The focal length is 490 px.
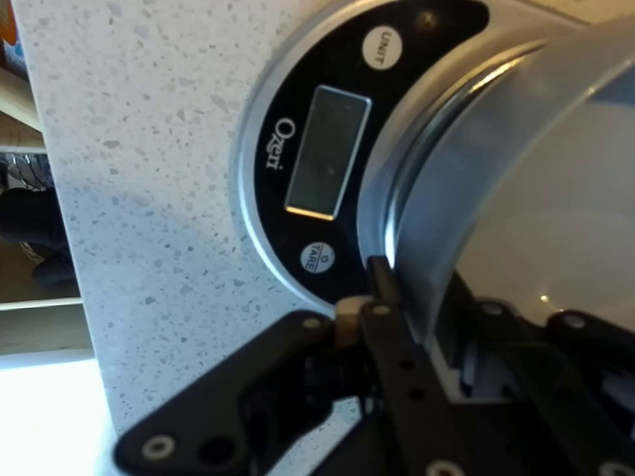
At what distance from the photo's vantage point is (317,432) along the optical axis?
0.998 ft

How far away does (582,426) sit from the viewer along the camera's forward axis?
0.078 meters

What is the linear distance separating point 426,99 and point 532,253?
0.081 meters

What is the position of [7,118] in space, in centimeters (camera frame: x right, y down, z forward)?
(-49.7, -19.1, 78.1)

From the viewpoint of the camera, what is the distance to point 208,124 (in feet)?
0.668

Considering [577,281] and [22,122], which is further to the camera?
[22,122]

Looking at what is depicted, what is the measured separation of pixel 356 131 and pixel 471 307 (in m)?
0.094

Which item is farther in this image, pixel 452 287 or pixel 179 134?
pixel 179 134

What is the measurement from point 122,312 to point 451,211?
0.556ft

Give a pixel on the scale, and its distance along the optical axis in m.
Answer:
(323, 159), 0.200 m

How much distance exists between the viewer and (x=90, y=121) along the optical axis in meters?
0.195

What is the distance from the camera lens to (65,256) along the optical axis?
856 mm

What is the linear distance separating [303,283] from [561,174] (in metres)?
0.117

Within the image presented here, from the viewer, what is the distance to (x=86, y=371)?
86.6 cm

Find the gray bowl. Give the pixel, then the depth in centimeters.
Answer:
(607, 172), 19.6 centimeters

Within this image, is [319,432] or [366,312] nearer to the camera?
[366,312]

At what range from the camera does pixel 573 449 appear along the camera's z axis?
0.073 m

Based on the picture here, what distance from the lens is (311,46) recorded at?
7.12 inches

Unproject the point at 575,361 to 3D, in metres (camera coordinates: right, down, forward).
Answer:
(0.062, 0.030, 0.116)
